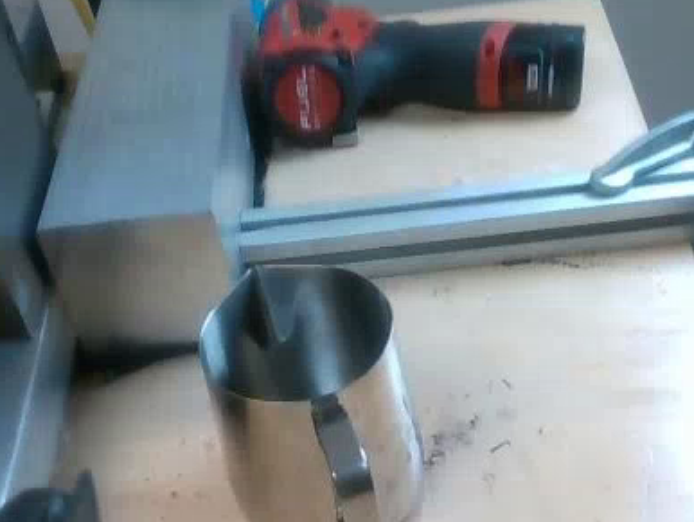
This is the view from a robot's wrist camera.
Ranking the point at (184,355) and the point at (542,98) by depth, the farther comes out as the point at (542,98).
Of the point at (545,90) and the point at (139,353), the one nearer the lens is the point at (139,353).
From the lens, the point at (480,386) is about 484 mm away.
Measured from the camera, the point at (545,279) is 532 mm away.
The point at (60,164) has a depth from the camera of 520 mm.
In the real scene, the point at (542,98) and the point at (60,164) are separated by 275 mm, point to point.
